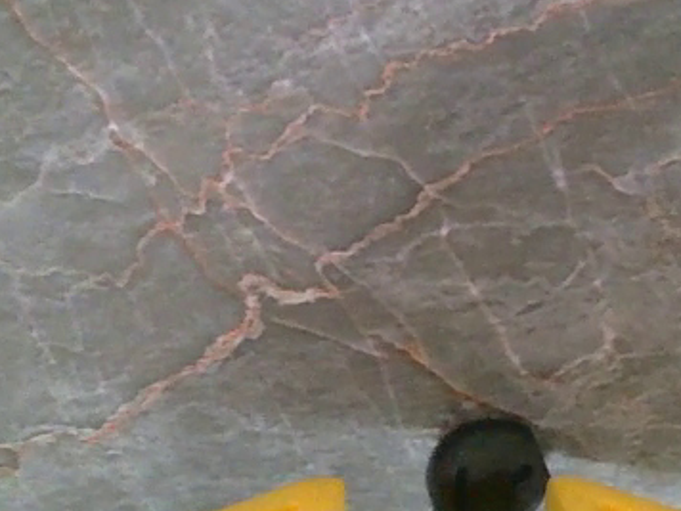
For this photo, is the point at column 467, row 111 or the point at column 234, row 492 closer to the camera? The point at column 467, row 111
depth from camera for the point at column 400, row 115 9.5 centimeters
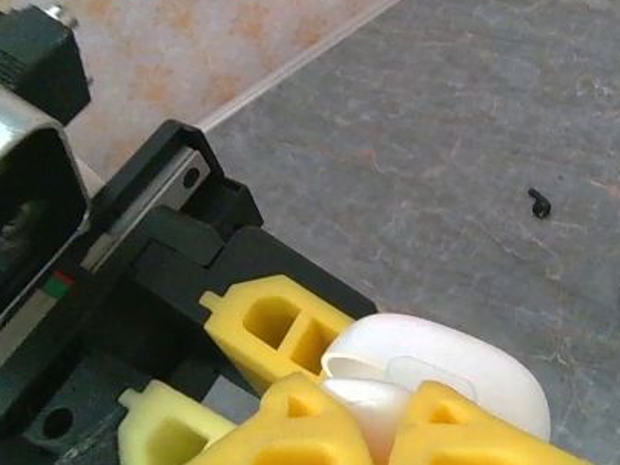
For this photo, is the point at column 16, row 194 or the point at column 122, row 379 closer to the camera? The point at column 16, row 194
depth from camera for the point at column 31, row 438 12.6 centimeters
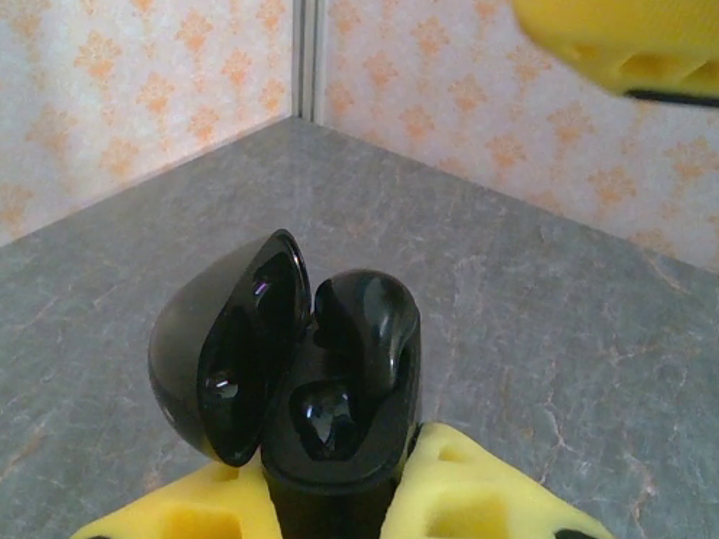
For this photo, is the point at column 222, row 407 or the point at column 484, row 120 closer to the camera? The point at column 222, row 407
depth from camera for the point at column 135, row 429 42.6 centimeters
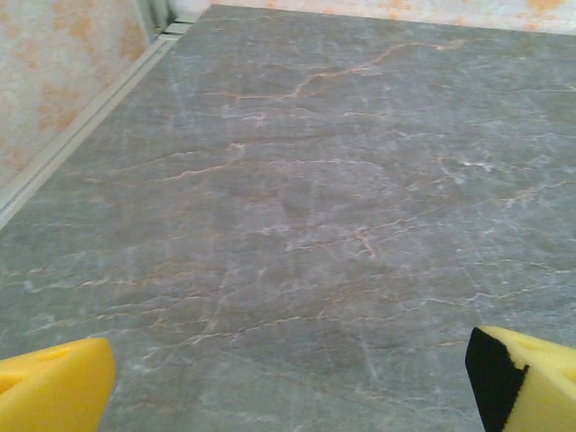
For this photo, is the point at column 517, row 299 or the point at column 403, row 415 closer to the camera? The point at column 403, row 415
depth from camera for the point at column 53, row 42 33.3 centimeters
